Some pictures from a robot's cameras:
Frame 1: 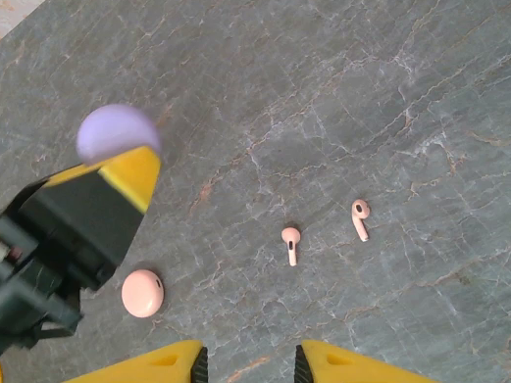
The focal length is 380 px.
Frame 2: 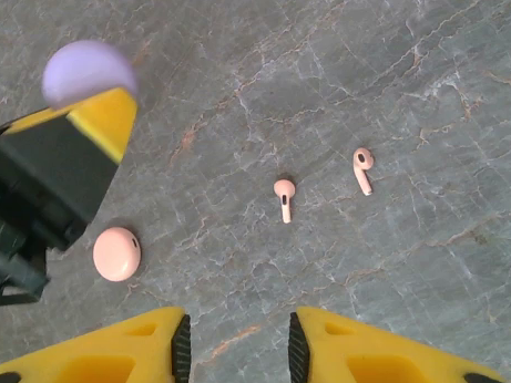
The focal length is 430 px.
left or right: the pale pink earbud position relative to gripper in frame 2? right
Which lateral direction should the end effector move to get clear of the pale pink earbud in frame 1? left
